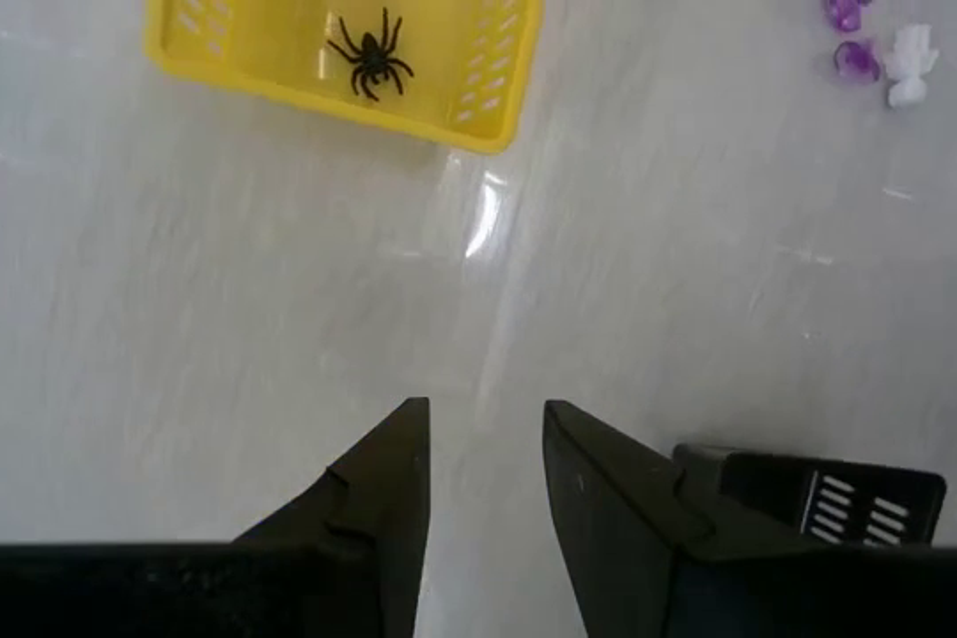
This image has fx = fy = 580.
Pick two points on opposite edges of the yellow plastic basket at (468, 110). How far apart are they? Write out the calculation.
Actual size ~ 10.7 cm
Edge pixels: (178, 77), (529, 77)
Apparent size = 529 - 178 = 351 px
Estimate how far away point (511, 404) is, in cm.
26.1
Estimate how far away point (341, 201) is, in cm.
23.3
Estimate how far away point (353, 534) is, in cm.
5.9
